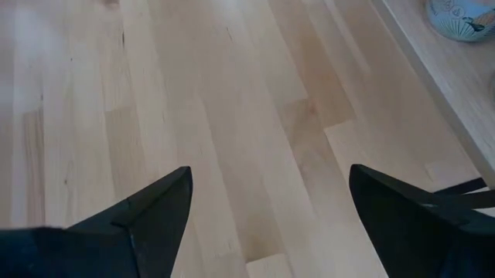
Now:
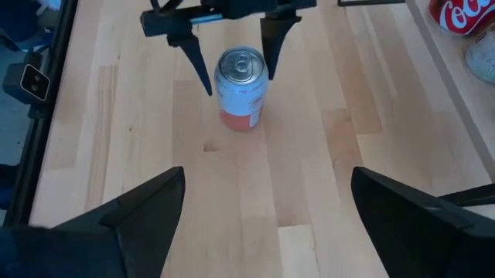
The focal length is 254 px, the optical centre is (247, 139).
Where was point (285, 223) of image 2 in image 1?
[253, 257]
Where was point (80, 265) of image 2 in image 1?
on the gripper
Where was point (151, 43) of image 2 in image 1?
[76, 70]
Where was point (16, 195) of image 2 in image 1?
out of view
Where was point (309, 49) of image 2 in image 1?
[254, 34]
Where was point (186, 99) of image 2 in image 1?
[121, 130]
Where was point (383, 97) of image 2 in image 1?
[350, 73]
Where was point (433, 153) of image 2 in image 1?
[422, 130]
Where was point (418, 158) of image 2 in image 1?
[403, 141]
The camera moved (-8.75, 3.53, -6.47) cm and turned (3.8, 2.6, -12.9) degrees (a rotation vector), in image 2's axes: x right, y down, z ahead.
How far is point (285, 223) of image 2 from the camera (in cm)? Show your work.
In image 1: (253, 257)
Lens distortion: small
Without the rotation = (253, 257) rotated by (-3.8, -2.6, 12.9) degrees = (212, 275)
Shift in x = 212 - 285 = -73 px
Pixels from centre = 212 - 247 = -35 px
Depth = (focal length * move right - pixels from centre * move ahead) / shift = (254 * (-8.75) - (-35) * (-6.47)) / (-73) = (-2222.5 - 226.45) / (-73) = -2448.95 / (-73) = 33.5 cm
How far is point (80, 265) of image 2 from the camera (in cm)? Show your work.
In image 1: it moves with the camera, so can't triangulate
Depth by eye ≈ 4.7 cm
